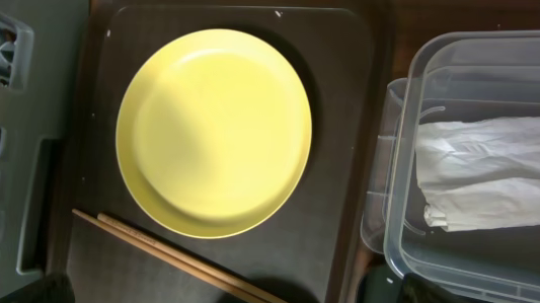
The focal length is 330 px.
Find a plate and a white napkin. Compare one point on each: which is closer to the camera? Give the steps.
Plate: pixel (212, 142), depth: about 31.0 cm
White napkin: pixel (487, 160), depth: about 23.3 cm
Depths: 23.3 < 31.0
Closer to the camera: white napkin
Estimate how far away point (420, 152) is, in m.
0.249
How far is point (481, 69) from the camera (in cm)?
21.9
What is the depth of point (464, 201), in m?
0.228
